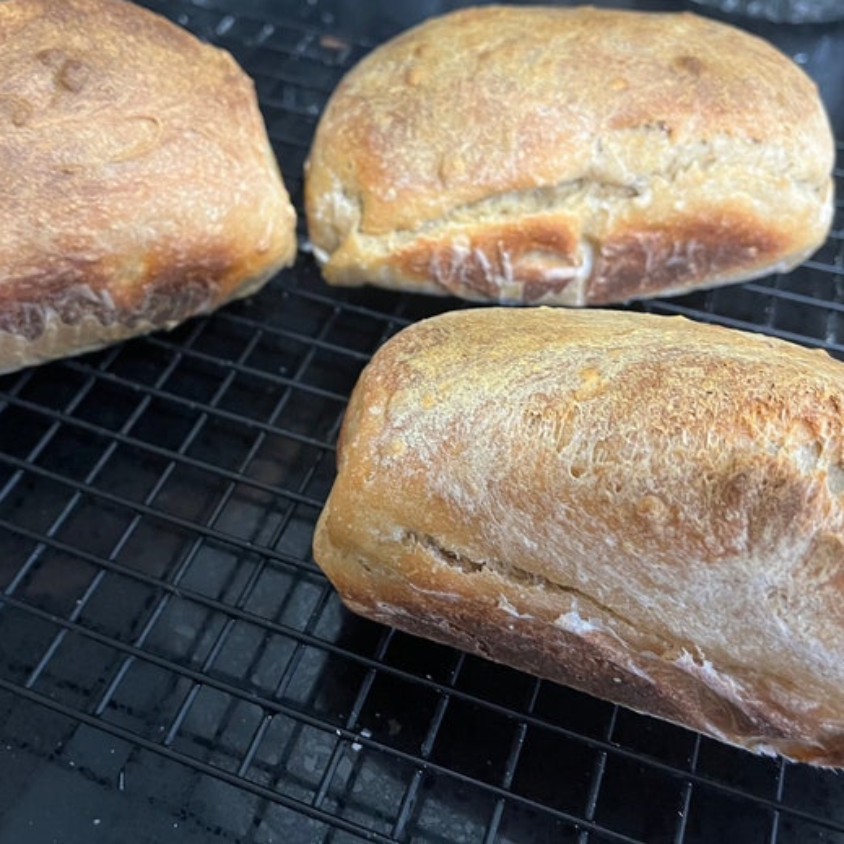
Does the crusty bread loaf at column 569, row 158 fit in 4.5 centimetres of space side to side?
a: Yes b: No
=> b
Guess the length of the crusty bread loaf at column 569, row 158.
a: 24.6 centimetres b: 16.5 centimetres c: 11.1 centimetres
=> b
